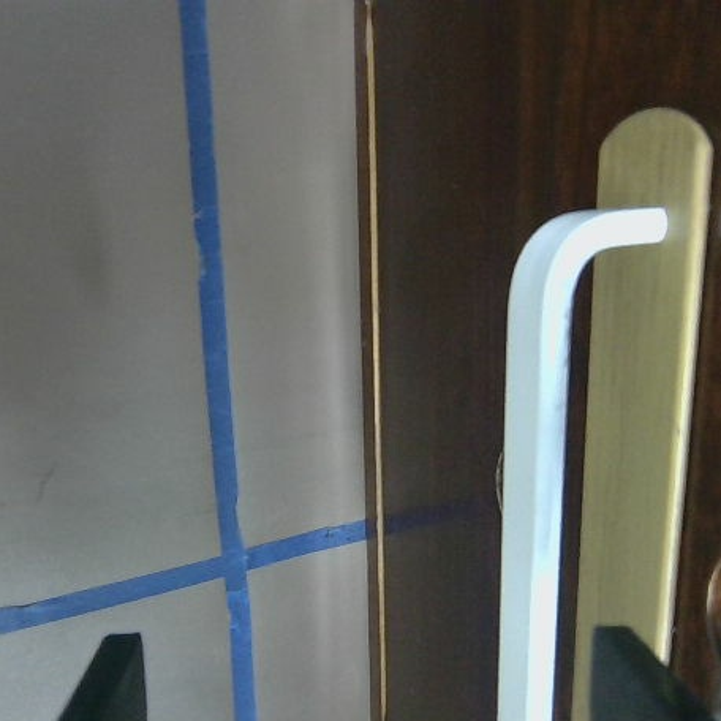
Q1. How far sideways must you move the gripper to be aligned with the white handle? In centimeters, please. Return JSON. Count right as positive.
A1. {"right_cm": 4.0}

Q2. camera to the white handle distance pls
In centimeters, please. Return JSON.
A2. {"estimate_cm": 15.0}

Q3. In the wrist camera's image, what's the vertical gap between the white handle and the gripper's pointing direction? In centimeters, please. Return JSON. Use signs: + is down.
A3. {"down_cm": -8.5}

